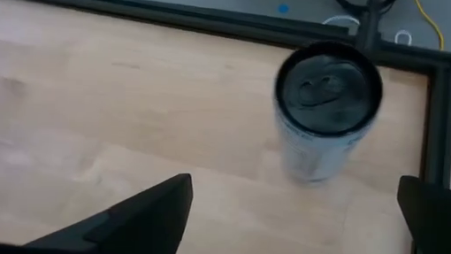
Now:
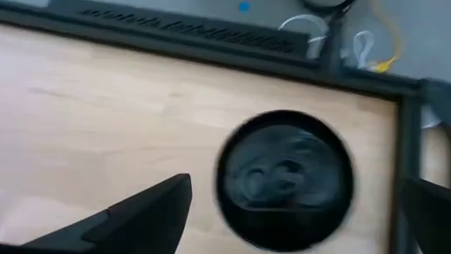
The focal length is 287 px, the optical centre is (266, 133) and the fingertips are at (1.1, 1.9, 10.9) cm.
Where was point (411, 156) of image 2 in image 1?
[441, 122]
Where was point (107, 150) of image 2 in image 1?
[172, 110]
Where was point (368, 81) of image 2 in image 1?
[401, 55]
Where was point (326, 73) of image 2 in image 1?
[363, 48]
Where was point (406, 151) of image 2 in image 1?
[435, 117]
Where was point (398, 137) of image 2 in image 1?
[428, 105]
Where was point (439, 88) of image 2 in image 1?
out of view
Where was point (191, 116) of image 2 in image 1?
[241, 84]
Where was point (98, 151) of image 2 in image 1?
[165, 110]
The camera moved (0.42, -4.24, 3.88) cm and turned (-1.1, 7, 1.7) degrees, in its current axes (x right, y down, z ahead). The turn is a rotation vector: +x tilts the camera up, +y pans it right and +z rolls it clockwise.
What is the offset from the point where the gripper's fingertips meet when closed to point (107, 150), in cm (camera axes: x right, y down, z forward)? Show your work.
In image 1: (172, 110)
Lens distortion: small
Corrected for the turn = (172, 110) rotated by (1.1, -7, -1.7) degrees = (130, 107)
Parallax in y = 107 - 150 = -43 px
Pixels from centre = 107 - 133 = -26 px
Depth = (focal length × move down - pixels from centre × move ahead) / parallax = (287 × (-4.24) - (-26) × 3.88) / (-43) = (-1216.88 - (-100.88)) / (-43) = -1116 / (-43) = 26.0 cm
Right of the camera = (x - centre x) × depth / focal length = (107 - 266) × 26.0 / 287 = -14.4 cm
Down from the camera = (y - centre y) × depth / focal length = (150 - 133) × 26.0 / 287 = 1.5 cm
From the fingertips = (right, down, depth) - fingertips = (-14.4, 1.5, 26.0) - (1.1, 1.9, 10.9) = (-15.5, -0.4, 15.1) cm
Between the fingers? no
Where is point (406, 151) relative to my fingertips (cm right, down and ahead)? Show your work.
In image 1: (435, 117)
Lens distortion: small
Corrected for the turn = (435, 117) rotated by (1.1, -7, -1.7) degrees = (390, 108)
Parallax in y = 108 - 151 = -43 px
Pixels from centre = 108 - 133 = -25 px
Depth = (focal length × move down - pixels from centre × move ahead) / parallax = (287 × (-4.24) - (-25) × 3.88) / (-43) = (-1216.88 - (-97)) / (-43) = -1119.88 / (-43) = 26.0 cm
Right of the camera = (x - centre x) × depth / focal length = (406 - 266) × 26.0 / 287 = 12.7 cm
Down from the camera = (y - centre y) × depth / focal length = (151 - 133) × 26.0 / 287 = 1.6 cm
From the fingertips = (right, down, depth) - fingertips = (12.7, 1.6, 26.0) - (1.1, 1.9, 10.9) = (11.6, -0.3, 15.1) cm
Between the fingers? no
